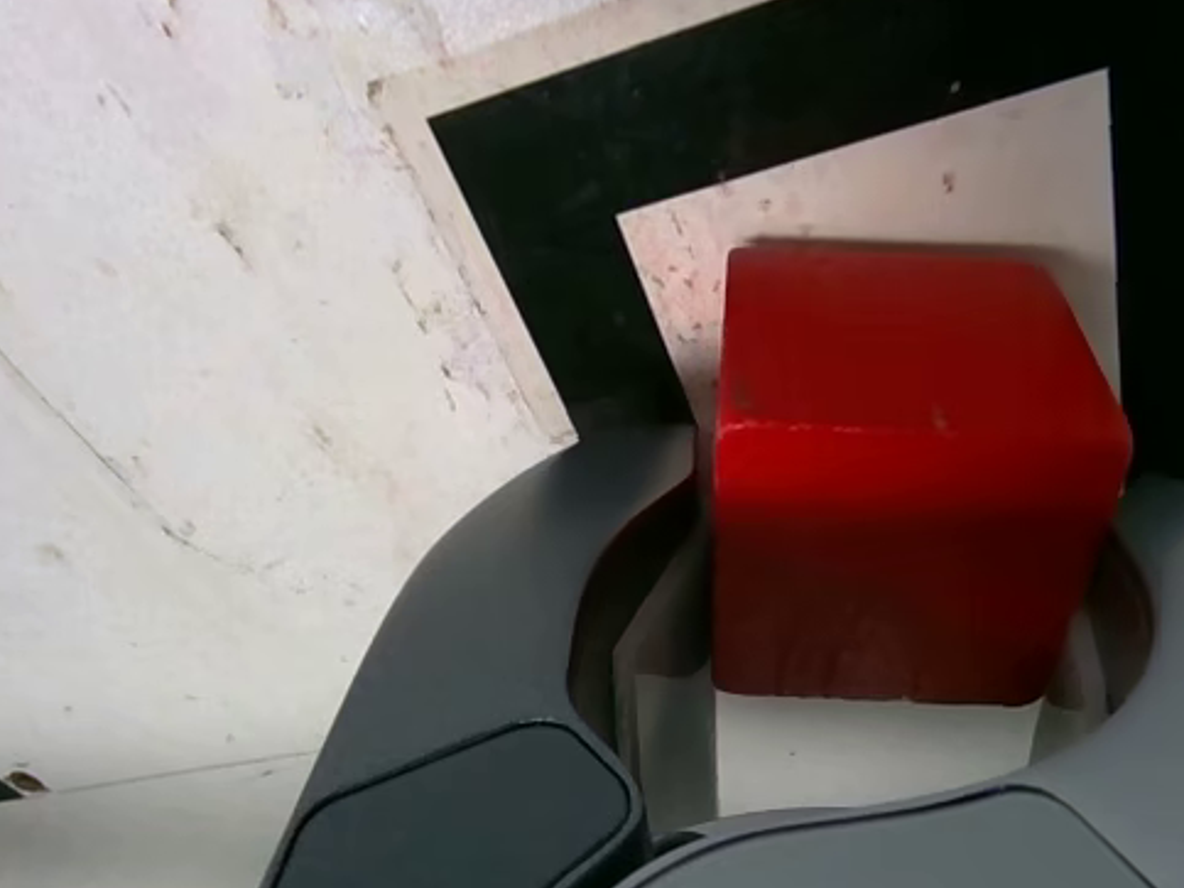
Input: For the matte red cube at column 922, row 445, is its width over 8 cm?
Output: nope
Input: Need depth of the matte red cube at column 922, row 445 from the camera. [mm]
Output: 89 mm
